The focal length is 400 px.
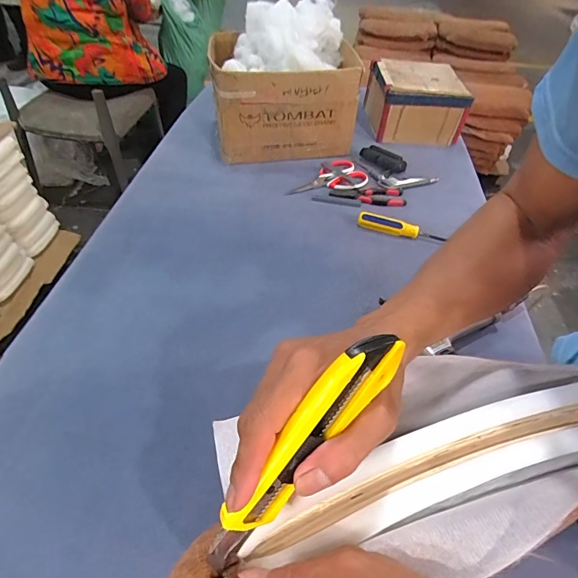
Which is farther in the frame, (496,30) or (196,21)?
(496,30)

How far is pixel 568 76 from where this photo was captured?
11.31 inches

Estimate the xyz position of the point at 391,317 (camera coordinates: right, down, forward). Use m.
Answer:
(0.074, 0.020, 0.288)

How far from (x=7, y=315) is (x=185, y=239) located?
1075 millimetres

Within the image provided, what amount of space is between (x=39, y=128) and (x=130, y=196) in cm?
133.1

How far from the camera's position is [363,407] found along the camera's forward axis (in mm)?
226

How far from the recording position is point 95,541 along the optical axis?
15.70 inches

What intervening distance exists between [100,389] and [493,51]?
258.9 cm

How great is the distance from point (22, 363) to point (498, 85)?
2.30 metres

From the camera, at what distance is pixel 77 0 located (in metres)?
1.63

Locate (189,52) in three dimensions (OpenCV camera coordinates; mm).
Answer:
(-527, -1253, 2115)

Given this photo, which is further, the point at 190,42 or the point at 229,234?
the point at 190,42

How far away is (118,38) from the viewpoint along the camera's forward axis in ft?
5.83

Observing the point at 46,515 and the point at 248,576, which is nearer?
the point at 248,576

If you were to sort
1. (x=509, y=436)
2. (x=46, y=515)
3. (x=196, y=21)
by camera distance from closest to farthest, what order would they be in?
(x=509, y=436) < (x=46, y=515) < (x=196, y=21)

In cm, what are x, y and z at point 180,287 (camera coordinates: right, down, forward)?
(-17.6, -0.3, 64.4)

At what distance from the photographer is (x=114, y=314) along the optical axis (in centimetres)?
59.1

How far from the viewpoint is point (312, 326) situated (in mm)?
604

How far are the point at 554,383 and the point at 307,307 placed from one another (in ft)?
1.13

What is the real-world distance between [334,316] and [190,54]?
81.71 inches

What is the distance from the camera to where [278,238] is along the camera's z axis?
0.74 metres

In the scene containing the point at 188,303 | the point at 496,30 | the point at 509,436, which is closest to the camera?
the point at 509,436

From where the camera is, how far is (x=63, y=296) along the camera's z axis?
24.24 inches
